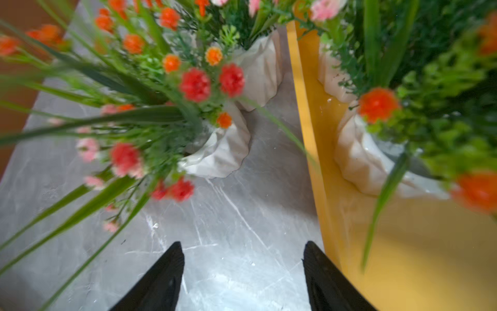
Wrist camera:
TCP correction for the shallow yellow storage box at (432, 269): 162 millimeters right and 63 millimeters down
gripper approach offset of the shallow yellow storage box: 31 millimeters
